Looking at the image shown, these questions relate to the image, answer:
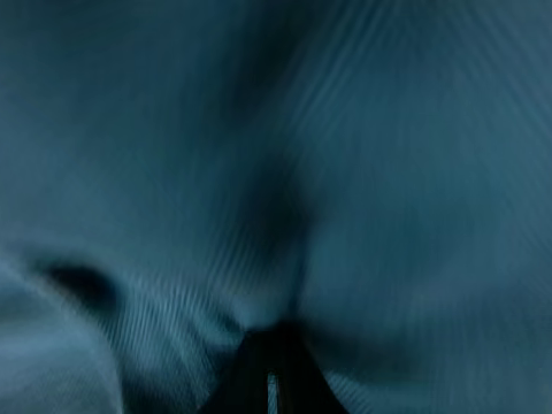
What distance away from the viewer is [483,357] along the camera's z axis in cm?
9.4

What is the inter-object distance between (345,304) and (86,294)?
0.232 ft

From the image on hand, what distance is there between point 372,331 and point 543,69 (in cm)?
6.9

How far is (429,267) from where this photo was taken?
8.6 cm

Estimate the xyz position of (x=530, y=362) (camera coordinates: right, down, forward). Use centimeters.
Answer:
(6.4, 3.9, 9.2)

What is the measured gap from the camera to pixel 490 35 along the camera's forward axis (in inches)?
2.53

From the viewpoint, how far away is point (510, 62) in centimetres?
6.6

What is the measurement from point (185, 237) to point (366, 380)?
0.064 meters

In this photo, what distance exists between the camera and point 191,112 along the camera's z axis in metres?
0.078

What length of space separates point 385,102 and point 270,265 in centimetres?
4.6

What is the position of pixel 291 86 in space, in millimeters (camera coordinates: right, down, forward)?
(3, -24, 74)

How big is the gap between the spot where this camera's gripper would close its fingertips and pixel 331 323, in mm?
15

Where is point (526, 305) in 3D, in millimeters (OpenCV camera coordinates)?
(58, 23, 86)

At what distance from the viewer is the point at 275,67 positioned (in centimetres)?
7.3

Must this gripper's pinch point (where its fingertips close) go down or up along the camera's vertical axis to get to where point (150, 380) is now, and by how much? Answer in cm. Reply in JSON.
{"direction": "down", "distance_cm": 1.8}

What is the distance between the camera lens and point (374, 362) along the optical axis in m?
0.101

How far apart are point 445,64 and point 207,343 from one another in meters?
0.088

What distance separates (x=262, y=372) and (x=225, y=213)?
3.6 cm

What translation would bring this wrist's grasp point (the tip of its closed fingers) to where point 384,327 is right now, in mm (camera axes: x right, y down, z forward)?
(27, -4, 1)

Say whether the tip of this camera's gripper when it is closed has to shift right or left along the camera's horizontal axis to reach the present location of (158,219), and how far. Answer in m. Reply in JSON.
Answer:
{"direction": "left", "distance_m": 0.029}

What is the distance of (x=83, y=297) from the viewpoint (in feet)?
0.341

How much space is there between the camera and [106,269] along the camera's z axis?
0.099 meters
